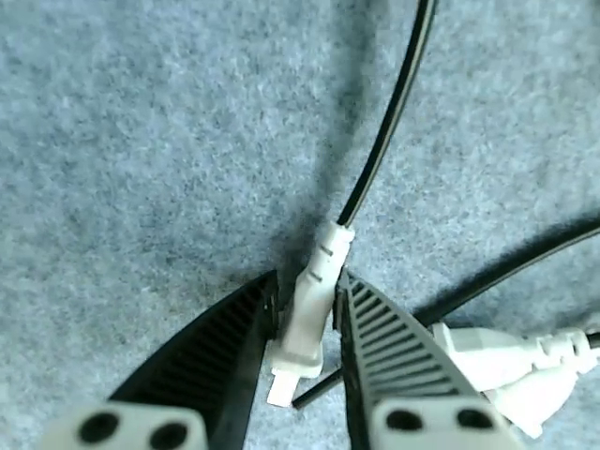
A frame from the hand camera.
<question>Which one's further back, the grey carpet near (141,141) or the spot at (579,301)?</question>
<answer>The spot at (579,301).</answer>
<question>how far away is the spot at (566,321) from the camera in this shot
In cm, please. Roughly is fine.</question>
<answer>13 cm.</answer>
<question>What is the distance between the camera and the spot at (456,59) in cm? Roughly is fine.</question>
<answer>10 cm.</answer>
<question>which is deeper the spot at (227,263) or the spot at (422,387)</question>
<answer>The spot at (227,263).</answer>
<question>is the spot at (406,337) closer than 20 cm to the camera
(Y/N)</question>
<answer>Y.</answer>
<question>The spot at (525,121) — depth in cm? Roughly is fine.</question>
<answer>10 cm.</answer>
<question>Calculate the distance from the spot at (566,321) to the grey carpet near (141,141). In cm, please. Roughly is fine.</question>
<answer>13 cm.</answer>
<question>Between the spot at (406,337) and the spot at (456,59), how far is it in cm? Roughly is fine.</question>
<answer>7 cm.</answer>
